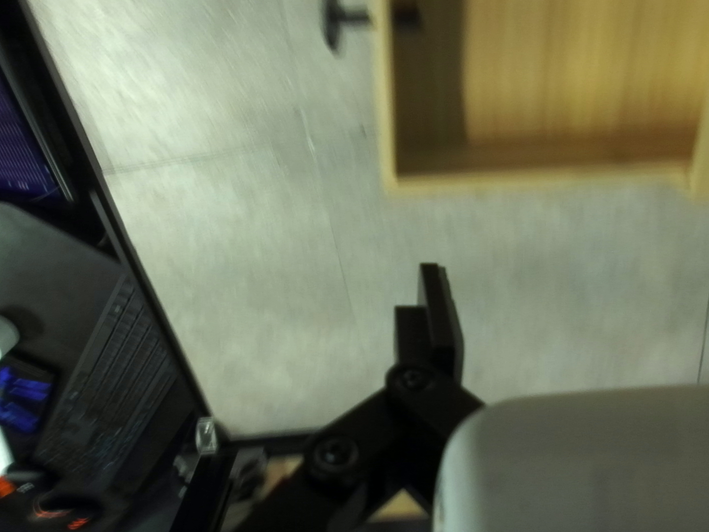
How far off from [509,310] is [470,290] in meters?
0.041

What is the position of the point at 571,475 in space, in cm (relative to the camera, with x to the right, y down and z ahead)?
(2.8, 2.7, 6.8)

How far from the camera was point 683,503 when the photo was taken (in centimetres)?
6.2

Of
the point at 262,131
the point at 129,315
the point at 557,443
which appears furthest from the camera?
the point at 129,315

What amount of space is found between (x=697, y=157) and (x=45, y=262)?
2.380 ft

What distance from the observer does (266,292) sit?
1.541 feet

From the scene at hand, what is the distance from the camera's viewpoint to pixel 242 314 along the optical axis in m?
0.484

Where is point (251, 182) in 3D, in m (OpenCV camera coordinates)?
(-0.081, -0.065, 0.419)

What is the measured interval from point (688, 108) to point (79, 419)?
86.7cm

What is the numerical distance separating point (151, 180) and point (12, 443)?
2.268 feet

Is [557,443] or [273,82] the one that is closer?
[557,443]

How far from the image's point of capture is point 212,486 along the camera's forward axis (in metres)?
0.521

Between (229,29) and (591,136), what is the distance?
9.70 inches

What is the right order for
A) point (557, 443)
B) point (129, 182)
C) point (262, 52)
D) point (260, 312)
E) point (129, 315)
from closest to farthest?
point (557, 443)
point (262, 52)
point (129, 182)
point (260, 312)
point (129, 315)

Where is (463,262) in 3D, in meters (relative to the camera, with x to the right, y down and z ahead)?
(0.092, -0.003, 0.439)

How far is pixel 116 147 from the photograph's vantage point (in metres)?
0.414

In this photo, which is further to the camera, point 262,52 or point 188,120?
point 188,120

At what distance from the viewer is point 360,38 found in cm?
36.0

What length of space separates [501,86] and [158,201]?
0.936ft

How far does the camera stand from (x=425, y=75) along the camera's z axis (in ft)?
0.930

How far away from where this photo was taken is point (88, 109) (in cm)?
40.0

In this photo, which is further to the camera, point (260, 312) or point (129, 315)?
point (129, 315)

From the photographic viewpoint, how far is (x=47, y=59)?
386mm
